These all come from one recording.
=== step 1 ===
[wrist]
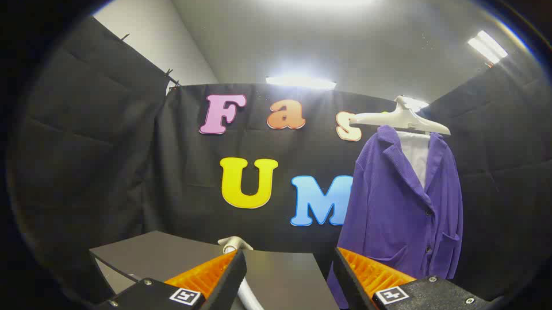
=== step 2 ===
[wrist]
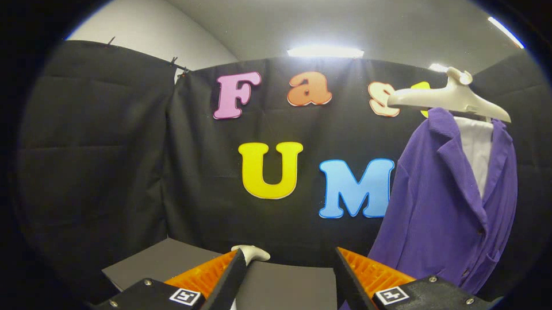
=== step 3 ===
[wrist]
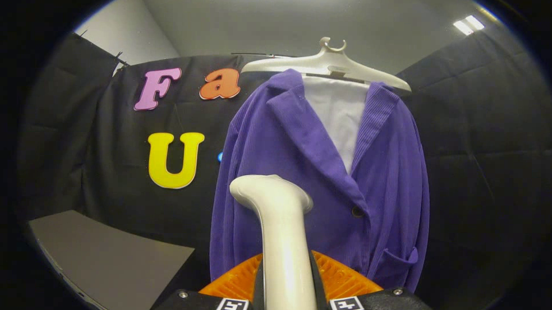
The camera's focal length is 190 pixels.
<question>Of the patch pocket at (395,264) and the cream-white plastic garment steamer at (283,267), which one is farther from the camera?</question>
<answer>patch pocket</answer>
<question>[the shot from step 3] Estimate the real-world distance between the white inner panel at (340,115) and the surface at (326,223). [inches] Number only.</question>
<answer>8.1</answer>
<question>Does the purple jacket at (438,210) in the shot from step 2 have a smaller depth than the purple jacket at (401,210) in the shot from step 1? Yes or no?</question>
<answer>Yes.</answer>
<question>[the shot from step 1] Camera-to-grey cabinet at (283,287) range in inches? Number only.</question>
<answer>10.5</answer>
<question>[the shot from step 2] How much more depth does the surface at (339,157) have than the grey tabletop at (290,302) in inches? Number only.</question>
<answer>22.9</answer>
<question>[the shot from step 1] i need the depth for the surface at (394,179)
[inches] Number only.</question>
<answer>16.3</answer>
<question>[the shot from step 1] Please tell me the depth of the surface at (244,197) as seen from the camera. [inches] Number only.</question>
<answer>38.4</answer>
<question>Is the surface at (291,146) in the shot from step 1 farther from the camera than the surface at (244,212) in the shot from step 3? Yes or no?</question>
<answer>Yes.</answer>
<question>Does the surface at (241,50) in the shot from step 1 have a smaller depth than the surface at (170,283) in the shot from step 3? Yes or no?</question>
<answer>No.</answer>
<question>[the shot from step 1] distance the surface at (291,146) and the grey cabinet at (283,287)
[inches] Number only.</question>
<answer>34.4</answer>
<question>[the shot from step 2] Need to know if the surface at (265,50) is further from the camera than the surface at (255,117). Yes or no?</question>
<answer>Yes.</answer>
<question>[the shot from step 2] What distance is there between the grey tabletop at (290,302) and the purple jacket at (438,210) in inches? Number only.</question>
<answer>13.4</answer>
